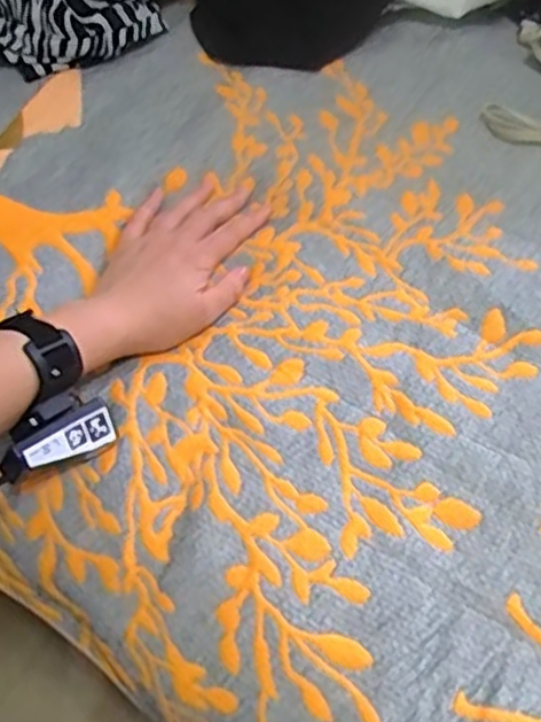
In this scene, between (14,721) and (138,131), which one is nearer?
(138,131)

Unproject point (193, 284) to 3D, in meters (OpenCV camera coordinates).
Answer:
(-0.057, -0.057, 0.562)

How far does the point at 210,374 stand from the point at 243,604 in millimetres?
151

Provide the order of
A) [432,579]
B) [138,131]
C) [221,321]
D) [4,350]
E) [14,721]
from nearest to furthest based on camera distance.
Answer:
[4,350]
[432,579]
[221,321]
[138,131]
[14,721]

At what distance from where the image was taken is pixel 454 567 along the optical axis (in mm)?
498

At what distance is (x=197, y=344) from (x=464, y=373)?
0.638 feet

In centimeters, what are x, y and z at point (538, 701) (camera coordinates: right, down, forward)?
(15.3, 19.2, 46.3)

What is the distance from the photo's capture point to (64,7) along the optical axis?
632 millimetres

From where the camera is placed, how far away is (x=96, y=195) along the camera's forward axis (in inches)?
24.12

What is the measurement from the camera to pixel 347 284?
1.911ft

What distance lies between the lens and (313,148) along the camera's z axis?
2.091 feet

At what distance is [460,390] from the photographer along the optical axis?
0.550 m

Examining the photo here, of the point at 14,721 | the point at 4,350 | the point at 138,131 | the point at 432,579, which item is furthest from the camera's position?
the point at 14,721

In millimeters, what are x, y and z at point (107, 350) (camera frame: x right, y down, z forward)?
(-113, -8, 535)

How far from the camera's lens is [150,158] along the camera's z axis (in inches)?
24.75

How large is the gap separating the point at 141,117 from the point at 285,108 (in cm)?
12.7

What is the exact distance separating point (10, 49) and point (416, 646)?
57.1 centimetres

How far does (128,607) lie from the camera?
509 mm

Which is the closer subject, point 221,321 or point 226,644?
point 226,644

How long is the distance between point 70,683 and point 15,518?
19.76 inches

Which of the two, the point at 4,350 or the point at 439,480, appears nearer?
the point at 4,350

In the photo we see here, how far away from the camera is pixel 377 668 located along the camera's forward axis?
0.473 meters

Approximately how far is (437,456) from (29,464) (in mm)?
263
